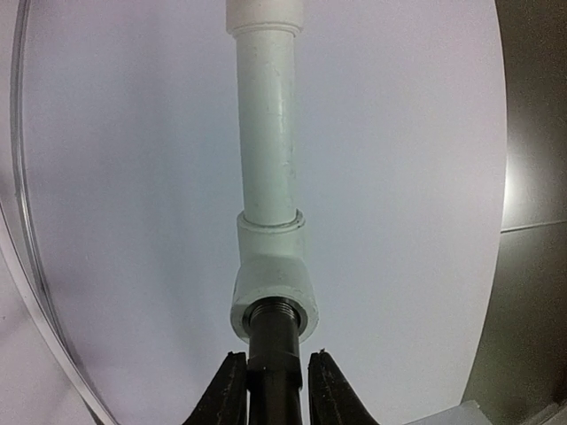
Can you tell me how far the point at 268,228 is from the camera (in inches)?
5.39

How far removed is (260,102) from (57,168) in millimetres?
470

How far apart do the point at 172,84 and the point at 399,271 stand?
503 millimetres

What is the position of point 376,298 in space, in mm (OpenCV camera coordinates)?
(185, 161, 537)

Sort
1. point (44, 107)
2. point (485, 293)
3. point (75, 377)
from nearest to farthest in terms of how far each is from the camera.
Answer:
point (44, 107), point (75, 377), point (485, 293)

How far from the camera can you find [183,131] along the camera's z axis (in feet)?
1.421

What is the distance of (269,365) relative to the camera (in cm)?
9.0

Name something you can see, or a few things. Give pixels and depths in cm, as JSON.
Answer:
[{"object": "black faucet", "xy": [273, 359], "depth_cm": 9.2}]

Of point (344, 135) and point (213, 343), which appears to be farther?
point (213, 343)

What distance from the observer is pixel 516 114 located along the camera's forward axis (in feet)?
1.723

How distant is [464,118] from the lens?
1.586 ft

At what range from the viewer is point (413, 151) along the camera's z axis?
1.589ft

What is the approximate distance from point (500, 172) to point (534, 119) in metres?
0.216

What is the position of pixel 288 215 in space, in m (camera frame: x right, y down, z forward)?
(0.005, 0.001, 0.138)

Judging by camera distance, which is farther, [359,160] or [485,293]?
[485,293]

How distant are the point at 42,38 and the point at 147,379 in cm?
67.9

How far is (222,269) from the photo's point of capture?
0.488 metres

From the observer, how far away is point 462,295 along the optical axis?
56.8 cm
